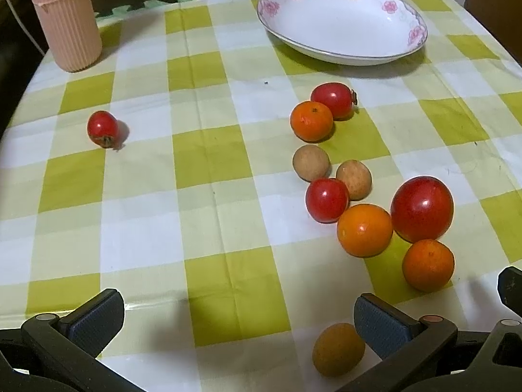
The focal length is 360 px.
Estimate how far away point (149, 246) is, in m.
0.227
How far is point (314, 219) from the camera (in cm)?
23.5
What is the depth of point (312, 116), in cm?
25.8
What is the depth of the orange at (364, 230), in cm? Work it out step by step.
True size ≈ 3.2 cm
Opposite edges: (364, 203), (364, 256)
Apparent size = 256 - 203 = 53 px
Depth = focal length * true size / apparent size = 360 * 3.2 / 53 = 21.7 cm
